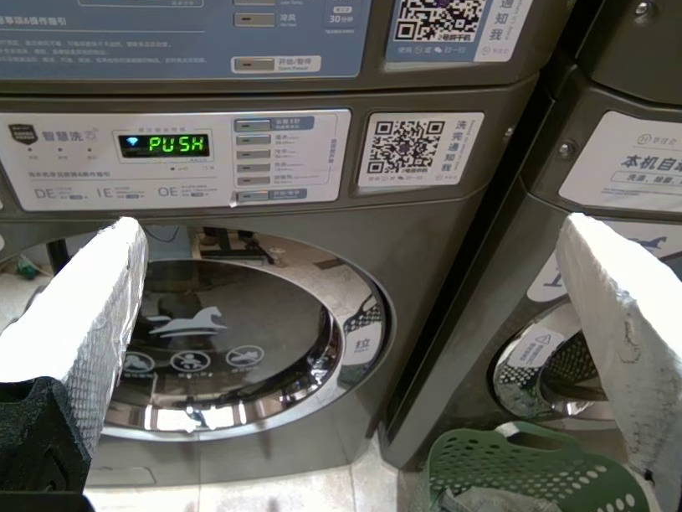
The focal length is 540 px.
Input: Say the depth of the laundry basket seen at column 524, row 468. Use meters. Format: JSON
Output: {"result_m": 1.078}
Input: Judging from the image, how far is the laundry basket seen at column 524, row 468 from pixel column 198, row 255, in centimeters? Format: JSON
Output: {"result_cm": 82.5}
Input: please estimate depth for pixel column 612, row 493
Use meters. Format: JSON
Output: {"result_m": 1.039}
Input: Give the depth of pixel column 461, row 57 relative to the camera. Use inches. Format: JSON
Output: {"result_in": 16.7}
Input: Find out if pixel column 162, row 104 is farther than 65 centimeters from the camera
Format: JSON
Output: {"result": false}
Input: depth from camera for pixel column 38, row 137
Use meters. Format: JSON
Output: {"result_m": 0.411}
